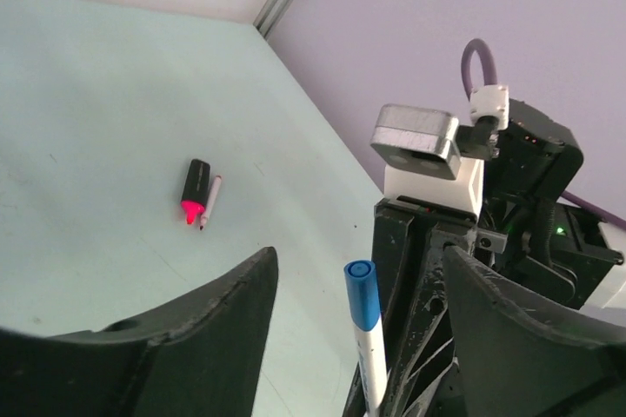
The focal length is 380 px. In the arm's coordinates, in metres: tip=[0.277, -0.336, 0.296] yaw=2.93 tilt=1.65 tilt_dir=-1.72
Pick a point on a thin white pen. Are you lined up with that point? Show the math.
Thin white pen: at (216, 180)
Going straight down, the gripper lands: below the picture
Gap right in the picture ≈ -0.021 m
Gap up in the picture ≈ 0.273 m
Picture right, in the arm's axes = (cos(yaw), sin(yaw)) = (cos(2.93), sin(2.93)) = (-0.978, 0.210)
Picture up, in the arm's axes = (-sin(yaw), cos(yaw)) = (-0.210, -0.978)
Move = gap right × picture right + gap up × picture up = -0.021 × (-0.978, 0.210) + 0.273 × (-0.210, -0.978) = (-0.037, -0.271) m
New position = tip + move = (0.277, -0.336) + (-0.037, -0.271) = (0.240, -0.607) m
Distance to move = √((-0.037)² + (-0.271)²) = 0.274 m
Lined up (within 0.02 m)? 0.274 ≥ 0.02, so no
